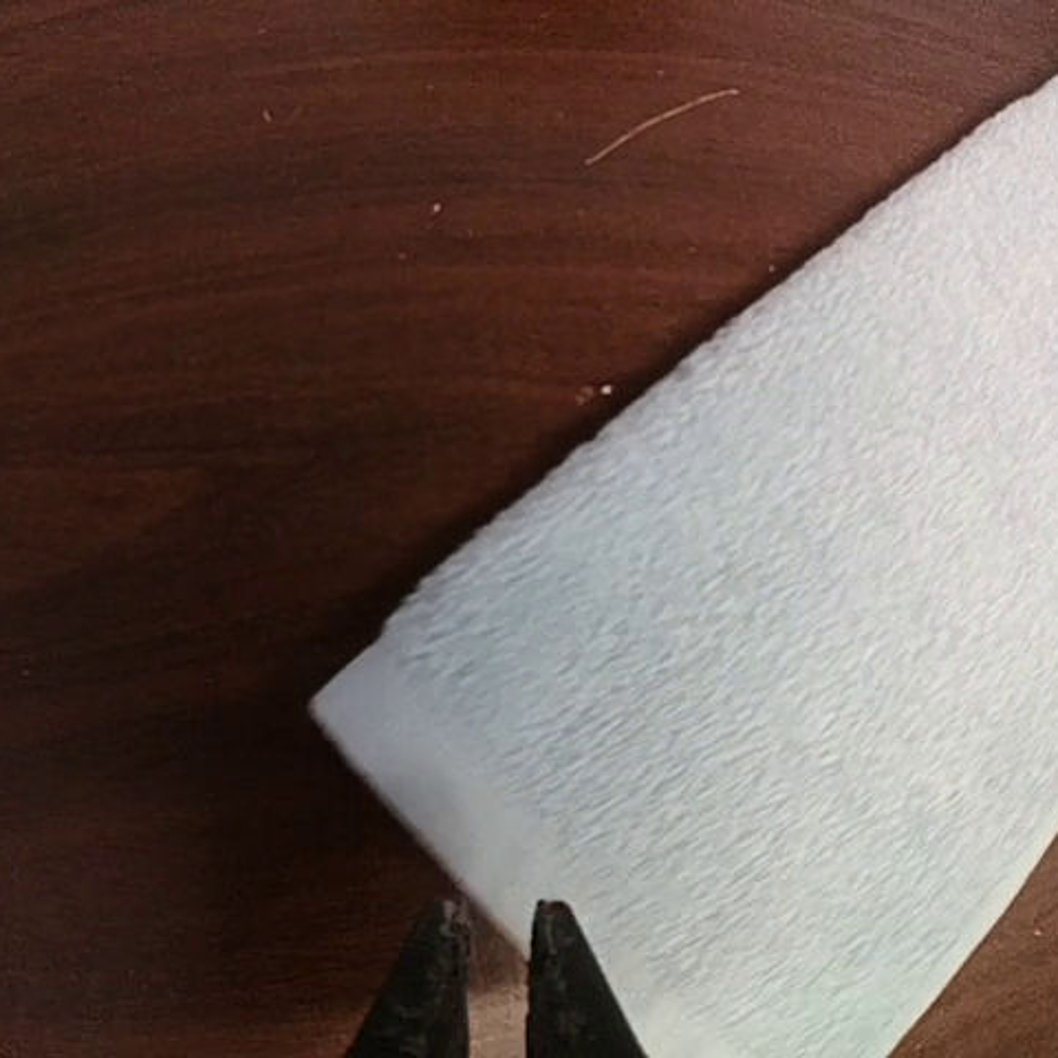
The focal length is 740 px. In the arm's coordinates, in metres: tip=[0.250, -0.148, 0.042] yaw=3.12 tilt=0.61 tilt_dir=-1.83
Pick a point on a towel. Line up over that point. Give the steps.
Towel: at (770, 688)
Where the gripper would land: (464, 874)
Offset right in the image ≈ 0.061 m
Offset up in the image ≈ 0.033 m
Image right, in the arm's axes = (cos(yaw), sin(yaw)) = (cos(3.12), sin(3.12)) = (-1.000, 0.022)
Image up, in the arm's axes = (-sin(yaw), cos(yaw)) = (-0.022, -1.000)
Move = offset right × image right + offset up × image up = 0.061 × (-1.000, 0.022) + 0.033 × (-0.022, -1.000) = (-0.062, -0.032) m
New position = tip + move = (0.250, -0.148) + (-0.062, -0.032) = (0.188, -0.180) m
Length of the move = √((-0.062)² + (-0.032)²) = 0.070 m
Lined up before moving (within 0.02 m)? 0.070 ≥ 0.02, so no
